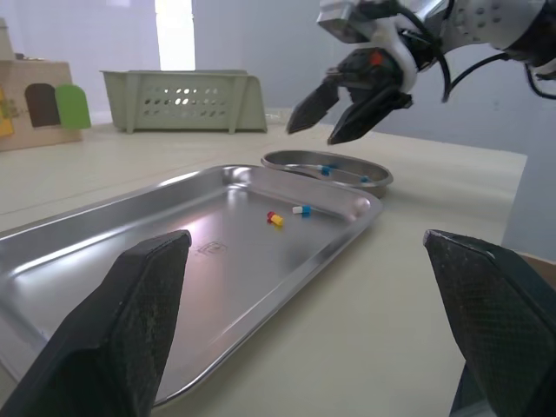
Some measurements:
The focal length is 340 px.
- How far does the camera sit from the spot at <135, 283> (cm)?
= 6.6
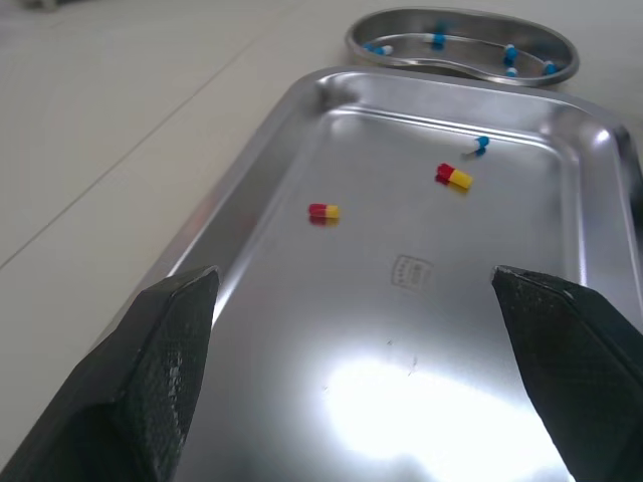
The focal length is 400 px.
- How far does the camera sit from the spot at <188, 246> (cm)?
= 18.3
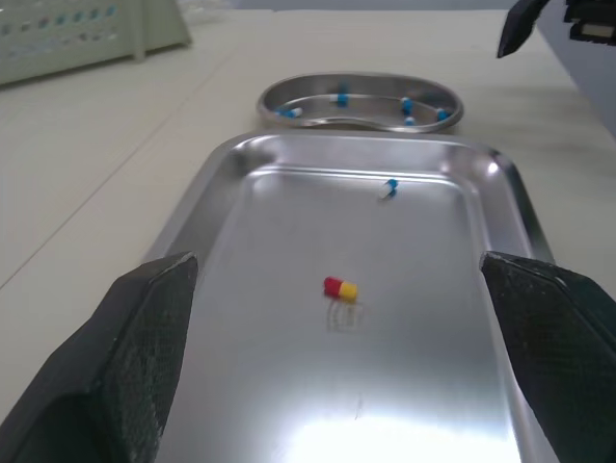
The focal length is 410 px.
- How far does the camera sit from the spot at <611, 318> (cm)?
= 6.5
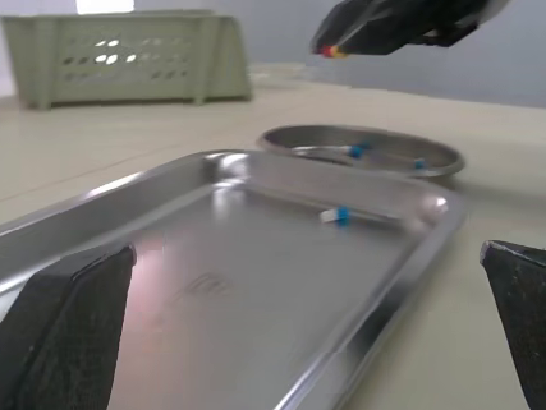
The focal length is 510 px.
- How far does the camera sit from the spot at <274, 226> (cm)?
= 32.6
